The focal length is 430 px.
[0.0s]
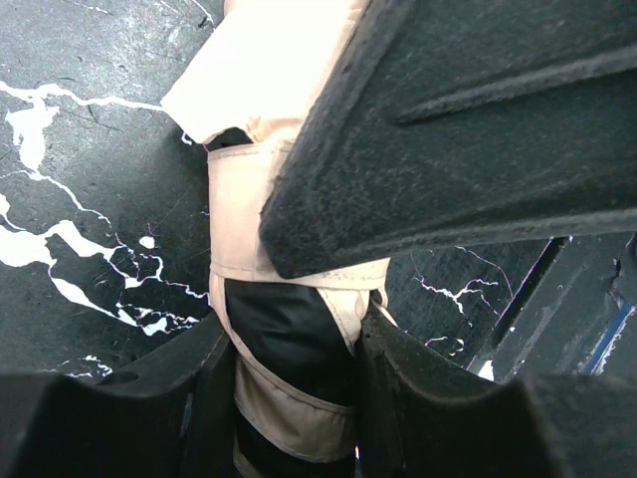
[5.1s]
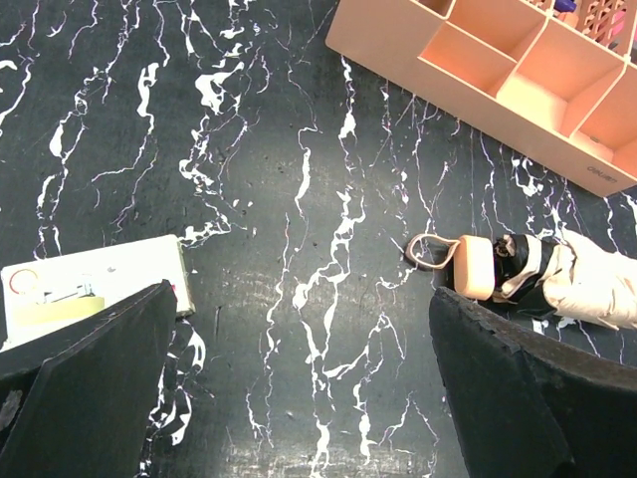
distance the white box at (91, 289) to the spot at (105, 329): 20.0 centimetres
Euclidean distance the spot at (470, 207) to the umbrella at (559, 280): 10.3 centimetres
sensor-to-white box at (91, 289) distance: 27.5 centimetres
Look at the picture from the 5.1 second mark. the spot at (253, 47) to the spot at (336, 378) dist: 29.9 centimetres
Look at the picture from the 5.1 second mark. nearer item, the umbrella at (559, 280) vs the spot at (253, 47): The umbrella at (559, 280)
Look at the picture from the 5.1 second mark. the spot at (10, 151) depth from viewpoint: 31.7 centimetres
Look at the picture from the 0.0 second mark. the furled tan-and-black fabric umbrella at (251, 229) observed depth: 9.5 centimetres
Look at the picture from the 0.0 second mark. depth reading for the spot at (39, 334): 12.7 centimetres
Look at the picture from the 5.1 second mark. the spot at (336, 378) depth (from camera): 33.3 centimetres
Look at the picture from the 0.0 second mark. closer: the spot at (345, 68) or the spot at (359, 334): The spot at (345, 68)
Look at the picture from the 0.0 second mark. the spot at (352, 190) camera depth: 7.3 centimetres
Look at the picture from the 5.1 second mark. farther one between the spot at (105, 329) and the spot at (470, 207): The spot at (470, 207)
